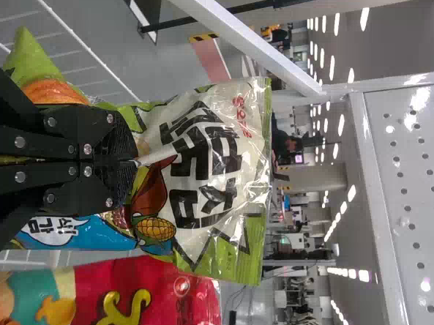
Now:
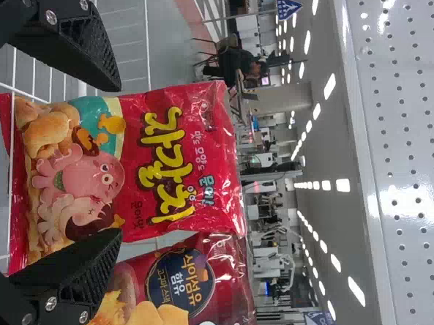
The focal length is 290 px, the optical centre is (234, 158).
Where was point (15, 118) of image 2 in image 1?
out of view
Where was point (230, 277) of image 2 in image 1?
out of view
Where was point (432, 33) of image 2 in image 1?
out of view
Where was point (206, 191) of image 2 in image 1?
out of view
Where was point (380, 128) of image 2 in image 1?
out of view
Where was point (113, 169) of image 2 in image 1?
out of view
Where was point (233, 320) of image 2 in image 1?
out of view
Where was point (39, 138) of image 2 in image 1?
out of view
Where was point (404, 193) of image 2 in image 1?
out of view
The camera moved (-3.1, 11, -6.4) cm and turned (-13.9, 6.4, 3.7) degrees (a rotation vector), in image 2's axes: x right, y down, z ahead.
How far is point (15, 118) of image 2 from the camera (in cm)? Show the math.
Match in image 1: out of view, so can't triangulate
Estimated depth ≈ 28.0 cm
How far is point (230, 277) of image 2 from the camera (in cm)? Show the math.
Match in image 1: out of view, so can't triangulate
Estimated depth ≈ 31.4 cm
